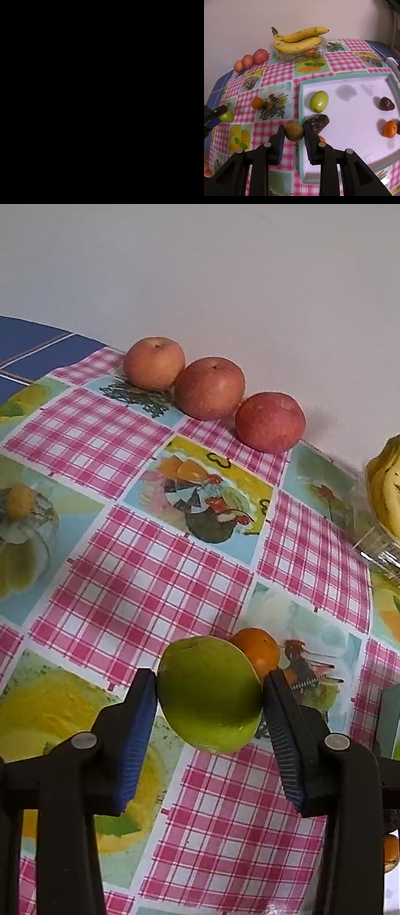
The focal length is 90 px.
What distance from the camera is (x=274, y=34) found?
0.917ft

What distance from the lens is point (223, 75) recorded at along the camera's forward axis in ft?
1.681

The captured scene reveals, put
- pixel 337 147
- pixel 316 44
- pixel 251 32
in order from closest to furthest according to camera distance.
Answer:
pixel 337 147
pixel 316 44
pixel 251 32

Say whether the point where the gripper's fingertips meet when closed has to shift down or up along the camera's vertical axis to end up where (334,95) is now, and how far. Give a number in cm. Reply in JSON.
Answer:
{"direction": "up", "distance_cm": 5.2}

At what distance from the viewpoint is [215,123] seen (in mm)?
143

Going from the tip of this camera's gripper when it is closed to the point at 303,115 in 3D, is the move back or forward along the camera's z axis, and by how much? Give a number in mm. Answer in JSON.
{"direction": "forward", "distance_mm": 78}

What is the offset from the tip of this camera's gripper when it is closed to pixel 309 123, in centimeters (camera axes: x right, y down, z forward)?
(2.6, 0.3, 4.2)

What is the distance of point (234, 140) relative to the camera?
216 millimetres

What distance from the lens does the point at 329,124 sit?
0.617 ft

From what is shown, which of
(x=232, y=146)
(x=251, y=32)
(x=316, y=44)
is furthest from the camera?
(x=251, y=32)

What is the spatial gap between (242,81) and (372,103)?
48.9 cm

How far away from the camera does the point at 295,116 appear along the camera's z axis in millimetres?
221

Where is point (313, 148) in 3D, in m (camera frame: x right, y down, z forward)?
(0.011, 0.043, 0.072)

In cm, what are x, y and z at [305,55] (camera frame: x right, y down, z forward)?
(1.6, -15.2, 30.7)

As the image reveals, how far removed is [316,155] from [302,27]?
462 millimetres

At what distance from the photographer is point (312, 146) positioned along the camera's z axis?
0.241 feet

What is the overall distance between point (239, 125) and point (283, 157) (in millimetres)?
181

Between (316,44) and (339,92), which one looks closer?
(339,92)

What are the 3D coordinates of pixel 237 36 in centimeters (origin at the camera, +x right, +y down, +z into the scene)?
(-33.2, -34.2, 32.5)

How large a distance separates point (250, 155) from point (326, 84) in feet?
0.737

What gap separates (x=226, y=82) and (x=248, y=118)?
386mm

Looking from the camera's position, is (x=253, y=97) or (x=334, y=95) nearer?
(x=334, y=95)

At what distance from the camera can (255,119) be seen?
0.243 m

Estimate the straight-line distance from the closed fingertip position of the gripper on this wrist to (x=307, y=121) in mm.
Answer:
51

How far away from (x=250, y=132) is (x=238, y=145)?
0.066 meters

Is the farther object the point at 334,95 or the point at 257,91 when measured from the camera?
the point at 257,91

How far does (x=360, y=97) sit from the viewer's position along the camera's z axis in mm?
200
